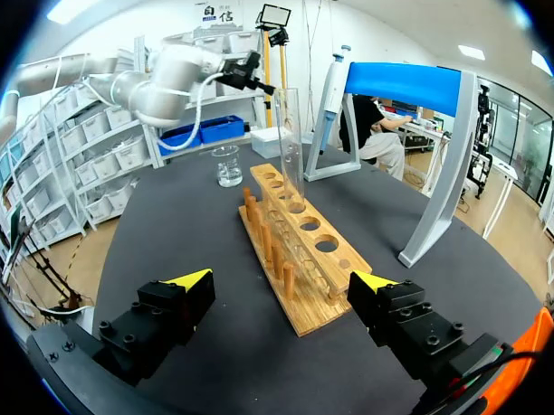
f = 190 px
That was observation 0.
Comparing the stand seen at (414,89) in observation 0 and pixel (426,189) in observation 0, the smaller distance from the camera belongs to the stand seen at (414,89) in observation 0.
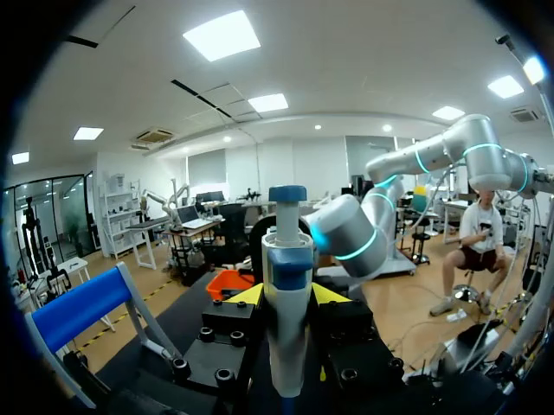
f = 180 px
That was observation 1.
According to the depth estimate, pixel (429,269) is 1.84 m from the camera.
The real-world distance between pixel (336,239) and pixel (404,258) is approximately 2.38 m.
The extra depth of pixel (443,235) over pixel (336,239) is 2.60 m.
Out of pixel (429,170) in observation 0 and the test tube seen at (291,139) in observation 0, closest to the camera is the test tube seen at (291,139) in observation 0.
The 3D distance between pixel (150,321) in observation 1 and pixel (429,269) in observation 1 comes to 2.76 m.
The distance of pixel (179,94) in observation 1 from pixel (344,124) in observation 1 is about 3.59 m.
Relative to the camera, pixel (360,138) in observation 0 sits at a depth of 1.46 m.
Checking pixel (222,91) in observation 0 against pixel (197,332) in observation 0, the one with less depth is pixel (197,332) in observation 0.
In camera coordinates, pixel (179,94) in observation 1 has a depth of 1.84 m.
